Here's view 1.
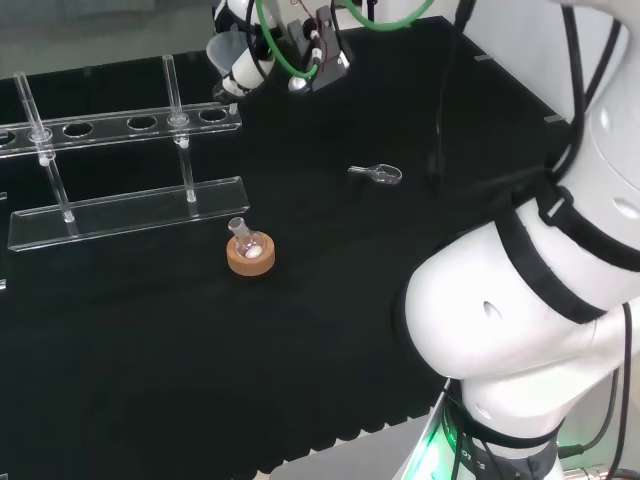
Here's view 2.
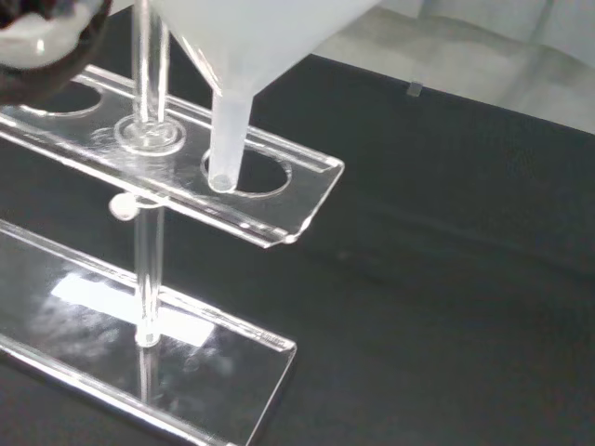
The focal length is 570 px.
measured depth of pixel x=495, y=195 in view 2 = 662 millimeters
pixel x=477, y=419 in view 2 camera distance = 422 millimeters
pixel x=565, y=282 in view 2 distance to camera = 563 millimeters
